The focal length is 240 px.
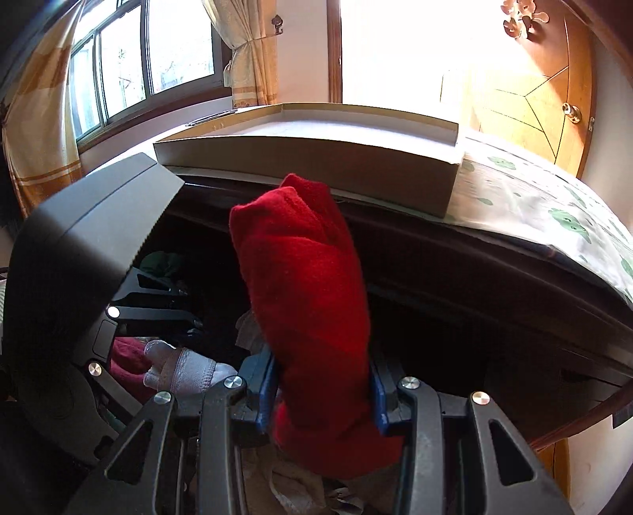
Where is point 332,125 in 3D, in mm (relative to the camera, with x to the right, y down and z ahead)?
(17, -204, 293)

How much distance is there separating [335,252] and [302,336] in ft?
0.112

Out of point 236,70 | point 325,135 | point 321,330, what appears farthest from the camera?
point 236,70

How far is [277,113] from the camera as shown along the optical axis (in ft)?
1.049

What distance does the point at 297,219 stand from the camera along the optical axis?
0.297ft

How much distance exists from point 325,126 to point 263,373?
0.310 m

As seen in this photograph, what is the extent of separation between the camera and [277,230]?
0.089m

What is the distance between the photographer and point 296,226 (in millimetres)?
90

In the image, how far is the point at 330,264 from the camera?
0.091 m

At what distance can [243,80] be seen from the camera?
0.858 meters

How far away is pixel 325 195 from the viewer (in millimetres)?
99

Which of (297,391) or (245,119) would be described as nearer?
(297,391)

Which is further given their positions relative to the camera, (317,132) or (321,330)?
(317,132)

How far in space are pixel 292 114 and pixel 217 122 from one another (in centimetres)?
14.5

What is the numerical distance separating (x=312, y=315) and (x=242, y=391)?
0.122 ft

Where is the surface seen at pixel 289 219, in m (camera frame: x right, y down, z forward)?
(-0.012, -0.020, 0.090)

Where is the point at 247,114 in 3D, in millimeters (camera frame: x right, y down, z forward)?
(-97, -214, 270)

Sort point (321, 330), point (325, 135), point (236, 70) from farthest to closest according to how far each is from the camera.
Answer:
point (236, 70) > point (325, 135) > point (321, 330)

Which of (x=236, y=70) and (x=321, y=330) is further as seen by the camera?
(x=236, y=70)

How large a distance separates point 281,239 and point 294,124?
288 mm

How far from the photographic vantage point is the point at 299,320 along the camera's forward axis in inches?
3.41

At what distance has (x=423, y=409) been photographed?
0.209 feet
